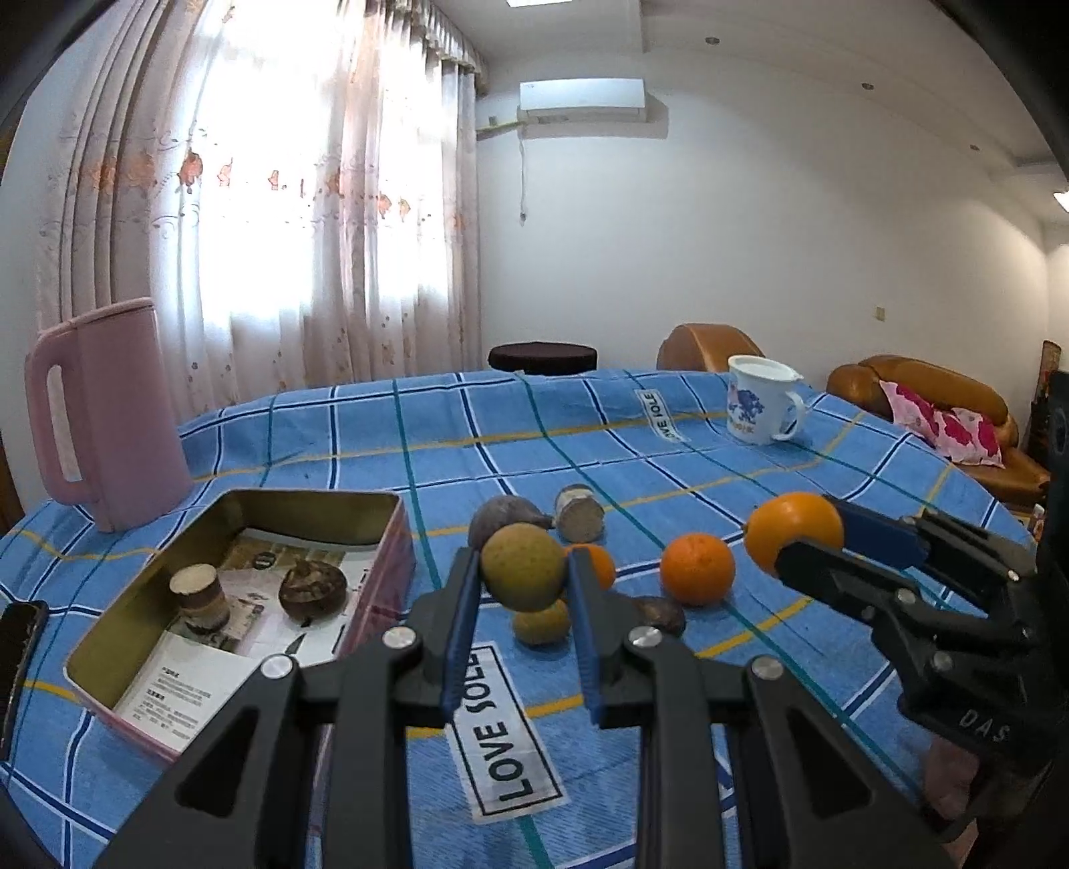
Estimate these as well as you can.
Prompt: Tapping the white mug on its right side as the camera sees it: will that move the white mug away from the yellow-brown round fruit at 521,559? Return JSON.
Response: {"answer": "no"}

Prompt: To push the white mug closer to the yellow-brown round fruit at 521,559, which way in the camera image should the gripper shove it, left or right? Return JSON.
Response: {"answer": "left"}

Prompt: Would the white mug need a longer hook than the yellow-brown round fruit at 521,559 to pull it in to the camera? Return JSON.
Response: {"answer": "yes"}

